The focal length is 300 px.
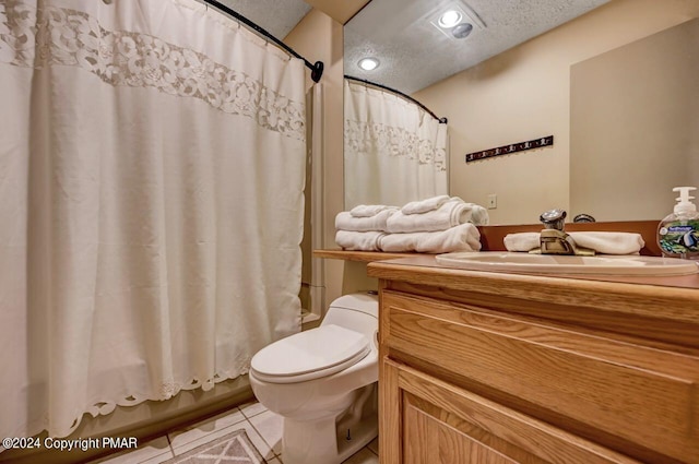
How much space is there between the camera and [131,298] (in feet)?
3.78

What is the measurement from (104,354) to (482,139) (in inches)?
63.5

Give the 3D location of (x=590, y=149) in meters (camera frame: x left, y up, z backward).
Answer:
(-0.72, 0.25, -0.90)

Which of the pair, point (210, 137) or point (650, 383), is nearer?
point (650, 383)

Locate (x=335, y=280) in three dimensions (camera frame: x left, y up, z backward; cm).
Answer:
(8, -26, -165)

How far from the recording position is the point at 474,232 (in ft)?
3.35

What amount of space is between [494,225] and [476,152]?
29 centimetres

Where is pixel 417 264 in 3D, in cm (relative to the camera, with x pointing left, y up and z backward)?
(-15, -7, -66)

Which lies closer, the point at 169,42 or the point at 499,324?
the point at 499,324

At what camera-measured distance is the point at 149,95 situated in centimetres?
116

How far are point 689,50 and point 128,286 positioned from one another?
1.88 m

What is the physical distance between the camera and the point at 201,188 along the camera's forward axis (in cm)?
128

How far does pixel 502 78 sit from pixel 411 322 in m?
0.98

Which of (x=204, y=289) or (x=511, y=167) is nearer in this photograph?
(x=511, y=167)

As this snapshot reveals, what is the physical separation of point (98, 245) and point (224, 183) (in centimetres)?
52

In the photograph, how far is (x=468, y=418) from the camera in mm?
530

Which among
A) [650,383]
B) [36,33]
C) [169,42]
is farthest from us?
[169,42]

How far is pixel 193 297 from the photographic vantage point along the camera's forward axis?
1.29 m

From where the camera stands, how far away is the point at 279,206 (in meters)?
1.55

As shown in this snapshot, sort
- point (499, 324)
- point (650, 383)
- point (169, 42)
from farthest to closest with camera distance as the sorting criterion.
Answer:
1. point (169, 42)
2. point (499, 324)
3. point (650, 383)

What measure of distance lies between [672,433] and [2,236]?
1.56 meters

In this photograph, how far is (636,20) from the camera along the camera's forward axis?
2.73 feet

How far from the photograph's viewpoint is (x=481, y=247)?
1092mm
